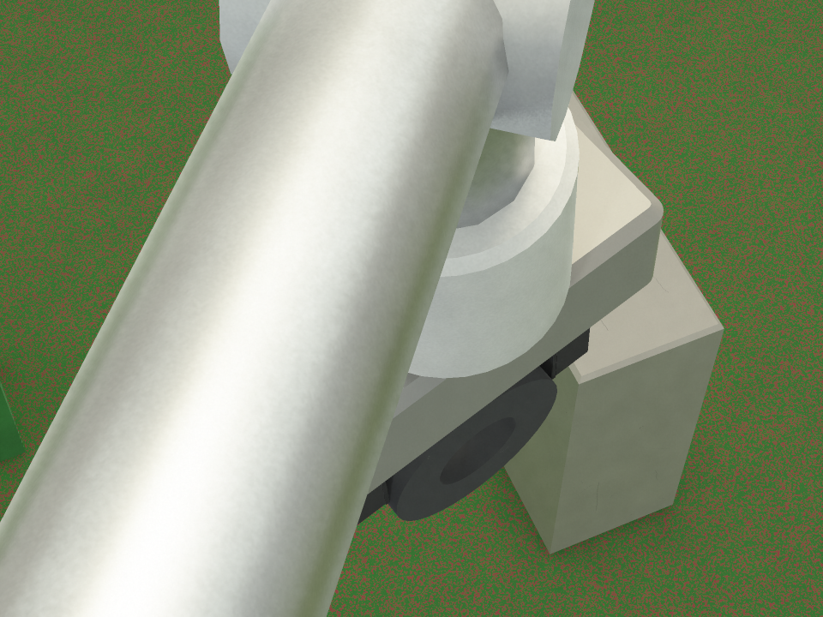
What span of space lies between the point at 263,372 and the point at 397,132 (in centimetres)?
5.6

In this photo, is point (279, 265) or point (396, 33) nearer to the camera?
point (279, 265)

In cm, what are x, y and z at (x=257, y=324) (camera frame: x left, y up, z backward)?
(2.1, -0.2, -23.6)

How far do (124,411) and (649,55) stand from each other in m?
1.811

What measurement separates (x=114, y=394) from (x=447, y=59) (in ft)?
0.300

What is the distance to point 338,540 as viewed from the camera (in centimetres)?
23.3

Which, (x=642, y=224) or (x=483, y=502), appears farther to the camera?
(x=483, y=502)

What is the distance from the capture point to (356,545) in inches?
64.61

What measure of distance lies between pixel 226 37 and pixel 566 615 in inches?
52.55

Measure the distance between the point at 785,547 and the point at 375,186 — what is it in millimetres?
1449

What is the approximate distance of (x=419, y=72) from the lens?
28.2 cm

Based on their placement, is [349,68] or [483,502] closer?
[349,68]

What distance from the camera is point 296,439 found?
8.99 inches

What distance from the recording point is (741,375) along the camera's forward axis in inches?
68.77

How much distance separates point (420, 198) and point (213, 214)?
35 mm

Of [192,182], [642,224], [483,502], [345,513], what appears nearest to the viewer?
[345,513]

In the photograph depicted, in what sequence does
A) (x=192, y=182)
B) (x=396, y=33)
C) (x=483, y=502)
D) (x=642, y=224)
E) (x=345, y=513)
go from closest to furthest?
1. (x=345, y=513)
2. (x=192, y=182)
3. (x=396, y=33)
4. (x=642, y=224)
5. (x=483, y=502)

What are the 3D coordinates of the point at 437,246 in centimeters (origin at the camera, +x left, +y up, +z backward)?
(-0.4, 1.0, -27.3)

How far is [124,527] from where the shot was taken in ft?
0.693

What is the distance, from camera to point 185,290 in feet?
0.791

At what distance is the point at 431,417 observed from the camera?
1.516 feet

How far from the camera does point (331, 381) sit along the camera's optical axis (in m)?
0.238

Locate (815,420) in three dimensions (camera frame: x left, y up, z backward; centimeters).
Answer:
(-40.6, -11.2, -171.9)
